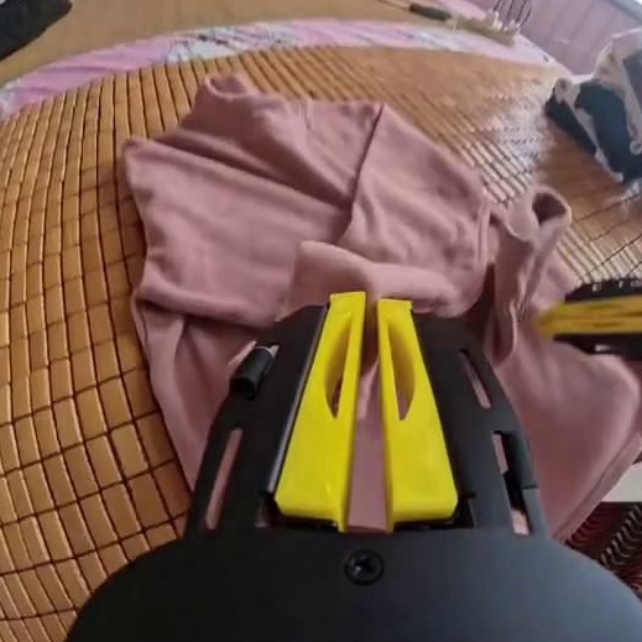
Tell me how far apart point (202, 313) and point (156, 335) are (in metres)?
0.05

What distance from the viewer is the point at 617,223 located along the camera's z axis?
1.640 feet

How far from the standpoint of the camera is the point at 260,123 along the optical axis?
391mm

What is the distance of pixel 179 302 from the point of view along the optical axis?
0.31 metres

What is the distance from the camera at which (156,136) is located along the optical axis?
405 mm

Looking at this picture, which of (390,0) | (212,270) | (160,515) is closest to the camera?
(160,515)

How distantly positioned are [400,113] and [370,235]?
0.31 meters

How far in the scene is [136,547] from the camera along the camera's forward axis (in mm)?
233

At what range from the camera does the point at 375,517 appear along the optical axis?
0.25 metres

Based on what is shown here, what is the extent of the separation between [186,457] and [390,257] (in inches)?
10.96

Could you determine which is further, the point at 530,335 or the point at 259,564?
the point at 530,335

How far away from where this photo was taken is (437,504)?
0.202ft

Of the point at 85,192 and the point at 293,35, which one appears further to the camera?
the point at 293,35

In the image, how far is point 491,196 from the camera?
1.544ft

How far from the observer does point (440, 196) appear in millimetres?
432

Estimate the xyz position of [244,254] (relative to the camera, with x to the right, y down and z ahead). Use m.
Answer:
(-0.080, -0.067, 0.353)

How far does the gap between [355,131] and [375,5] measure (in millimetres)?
831

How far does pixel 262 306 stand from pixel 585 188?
2.170ft

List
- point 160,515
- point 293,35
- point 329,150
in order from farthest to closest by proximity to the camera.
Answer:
point 293,35, point 329,150, point 160,515

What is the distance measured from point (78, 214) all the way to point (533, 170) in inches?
28.41

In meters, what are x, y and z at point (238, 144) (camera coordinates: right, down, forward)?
(-0.111, -0.219, 0.403)

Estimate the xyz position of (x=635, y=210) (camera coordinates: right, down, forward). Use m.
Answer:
(0.685, -0.236, 0.537)
